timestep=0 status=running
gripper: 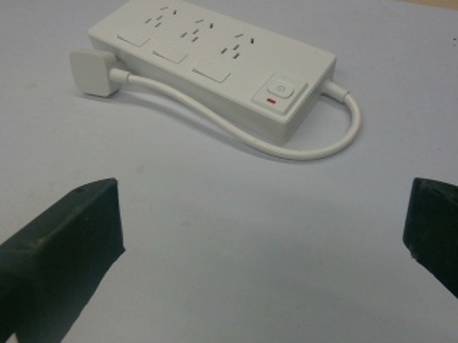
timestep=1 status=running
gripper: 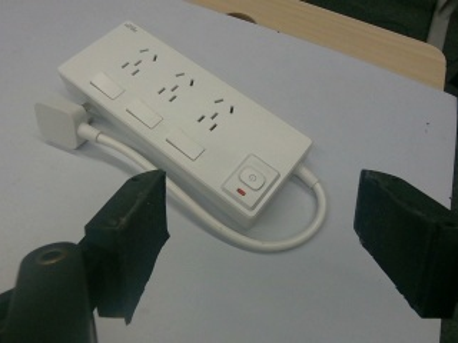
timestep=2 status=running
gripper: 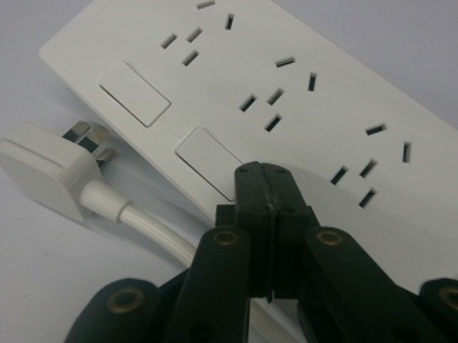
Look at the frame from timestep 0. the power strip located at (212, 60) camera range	25 cm
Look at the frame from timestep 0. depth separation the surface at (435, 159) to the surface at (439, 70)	5 cm
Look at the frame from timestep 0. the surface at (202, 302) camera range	18 cm
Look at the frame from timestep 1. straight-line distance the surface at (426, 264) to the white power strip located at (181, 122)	21 cm
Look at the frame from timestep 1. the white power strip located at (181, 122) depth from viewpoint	25 cm
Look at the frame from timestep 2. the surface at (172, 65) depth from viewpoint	13 cm
